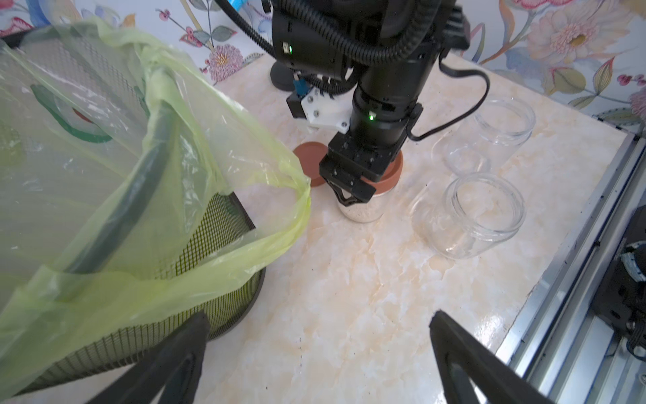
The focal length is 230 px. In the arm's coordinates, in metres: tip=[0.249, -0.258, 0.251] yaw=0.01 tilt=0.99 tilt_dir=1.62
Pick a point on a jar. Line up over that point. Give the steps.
Jar: at (360, 212)
Where the gripper would land: (331, 332)
Gap right in the picture ≈ 0.048 m
Gap up in the picture ≈ 0.150 m
Picture right, in the arm's axes = (cos(yaw), sin(yaw)) = (cos(0.01), sin(0.01)) = (1.000, 0.010)
Picture up, in the arm's axes = (-sin(yaw), cos(yaw)) = (-0.010, 1.000)
Move = gap right * picture right + gap up * picture up = 0.048 * (1.000, 0.010) + 0.150 * (-0.010, 1.000) = (0.046, 0.150) m
Goal = tip + move = (0.249, -0.258) + (0.046, 0.150) = (0.295, -0.108) m
Distance to move = sqrt(0.046^2 + 0.150^2) = 0.157 m
Lined up before moving (within 0.02 m)? 0.157 >= 0.02, so no
